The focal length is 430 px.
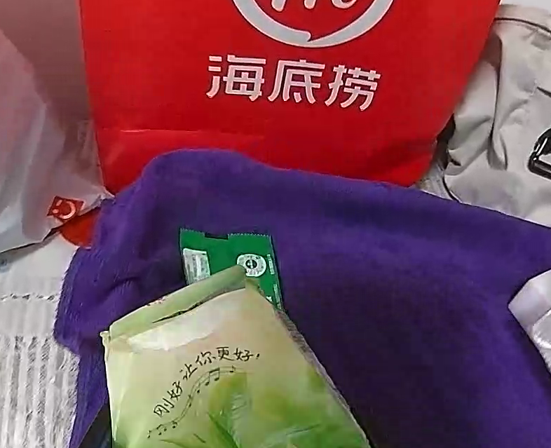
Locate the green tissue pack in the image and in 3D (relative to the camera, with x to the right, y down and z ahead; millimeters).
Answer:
(236, 419), at (-8, 43, 88)

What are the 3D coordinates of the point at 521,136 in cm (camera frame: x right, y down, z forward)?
(18.6, -7.3, 28.5)

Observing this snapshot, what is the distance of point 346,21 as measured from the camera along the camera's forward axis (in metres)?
0.207

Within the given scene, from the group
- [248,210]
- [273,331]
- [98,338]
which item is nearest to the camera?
[273,331]

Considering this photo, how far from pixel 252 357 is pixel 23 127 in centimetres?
18.4

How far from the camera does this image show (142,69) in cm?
21.2

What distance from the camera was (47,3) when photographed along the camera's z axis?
22.5 cm

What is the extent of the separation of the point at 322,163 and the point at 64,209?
0.165m

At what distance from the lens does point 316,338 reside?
219 mm

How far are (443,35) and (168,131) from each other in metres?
0.169

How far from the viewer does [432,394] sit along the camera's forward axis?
0.208m

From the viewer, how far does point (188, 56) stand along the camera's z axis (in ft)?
0.694

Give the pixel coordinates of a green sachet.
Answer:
[236,258]

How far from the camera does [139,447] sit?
8.4cm

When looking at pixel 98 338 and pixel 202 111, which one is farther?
pixel 202 111

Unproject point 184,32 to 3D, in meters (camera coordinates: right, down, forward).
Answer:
(-0.043, -0.099, 0.201)

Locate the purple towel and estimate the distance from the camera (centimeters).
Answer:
(418, 307), 24.8 centimeters

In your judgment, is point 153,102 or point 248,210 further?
point 248,210

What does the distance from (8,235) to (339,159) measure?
0.204 metres

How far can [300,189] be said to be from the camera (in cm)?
26.1
